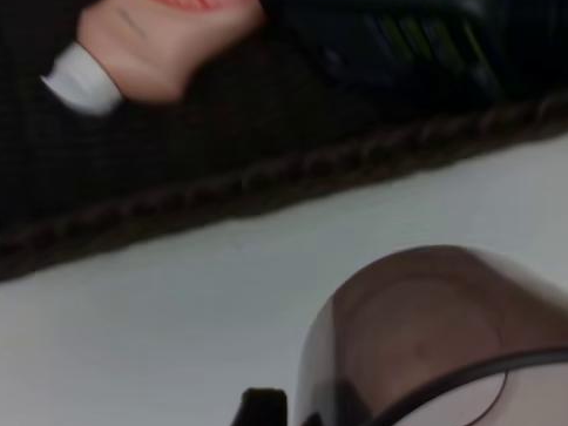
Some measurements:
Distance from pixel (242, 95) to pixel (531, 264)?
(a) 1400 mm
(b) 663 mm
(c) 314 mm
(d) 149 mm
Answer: d
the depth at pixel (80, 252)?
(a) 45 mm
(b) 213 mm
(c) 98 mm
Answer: b
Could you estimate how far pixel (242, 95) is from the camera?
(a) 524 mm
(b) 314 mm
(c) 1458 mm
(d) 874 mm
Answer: b
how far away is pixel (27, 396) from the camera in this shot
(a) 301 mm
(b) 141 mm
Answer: a
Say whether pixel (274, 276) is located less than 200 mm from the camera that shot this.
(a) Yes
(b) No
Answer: b
